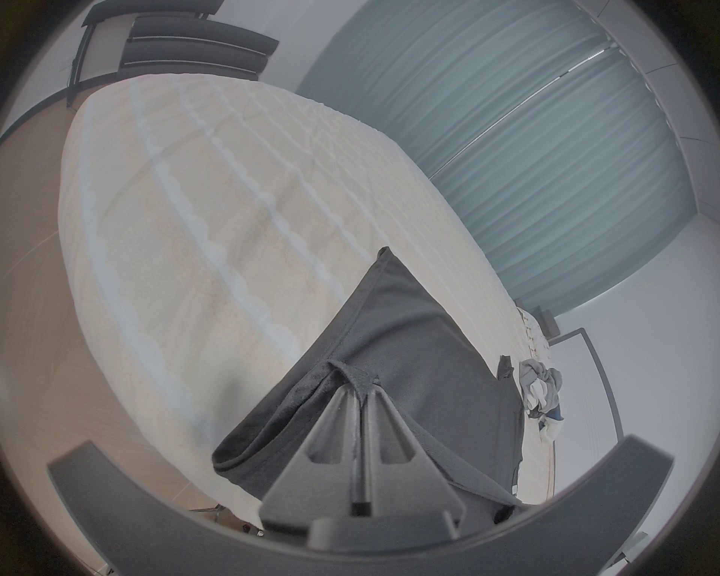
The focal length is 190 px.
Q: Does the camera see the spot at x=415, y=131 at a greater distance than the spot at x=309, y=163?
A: yes
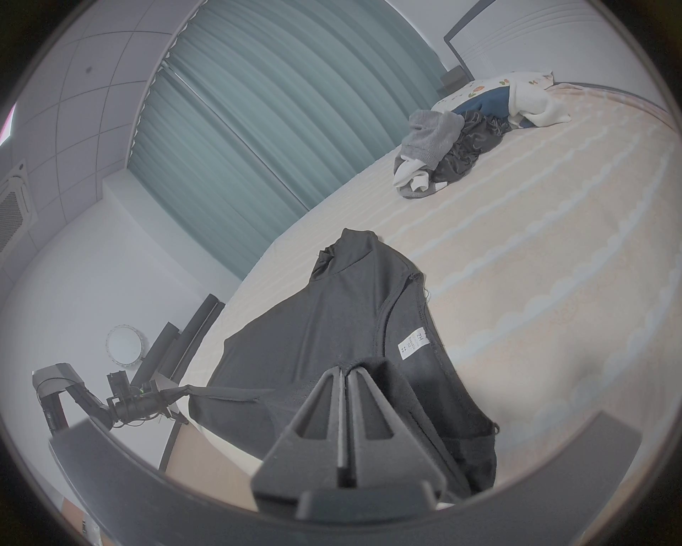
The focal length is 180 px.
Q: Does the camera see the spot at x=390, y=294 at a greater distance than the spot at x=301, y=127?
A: no
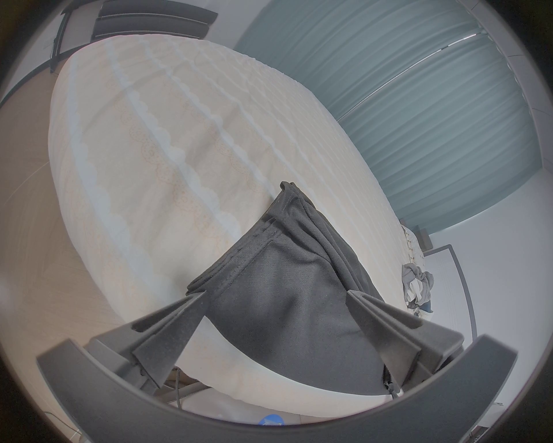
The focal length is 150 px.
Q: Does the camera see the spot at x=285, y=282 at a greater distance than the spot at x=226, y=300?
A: yes
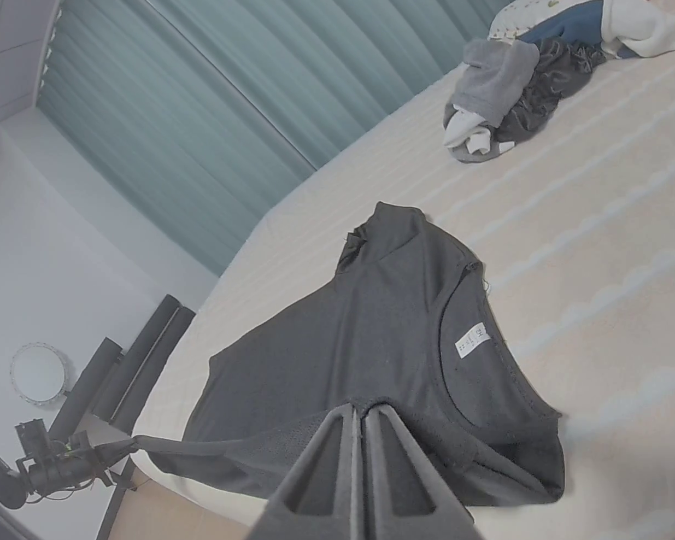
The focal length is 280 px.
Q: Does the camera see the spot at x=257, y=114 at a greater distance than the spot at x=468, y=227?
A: yes
